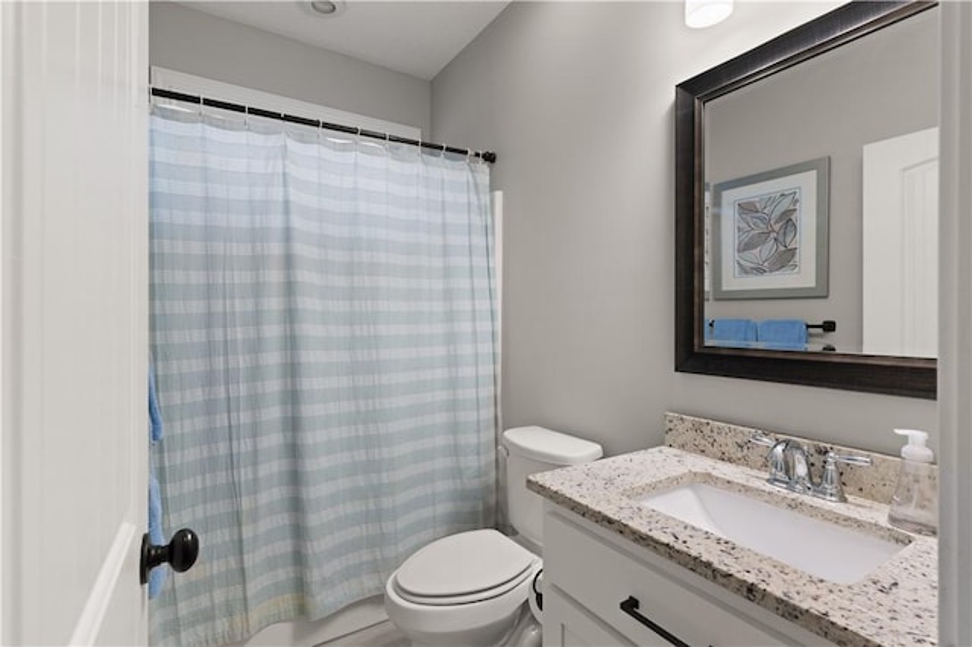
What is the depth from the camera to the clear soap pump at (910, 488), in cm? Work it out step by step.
Opposite edges: (919, 430), (913, 532)
Actual size parallel to the image plane ≈ 18.8 cm
Size in pixels = sqrt((919 - 913)^2 + (532 - 430)^2) = 102 px
Focal length ≈ 490 px
Depth = focal length * actual size / size in pixels = 490 * 18.8 / 102 = 90.3 cm
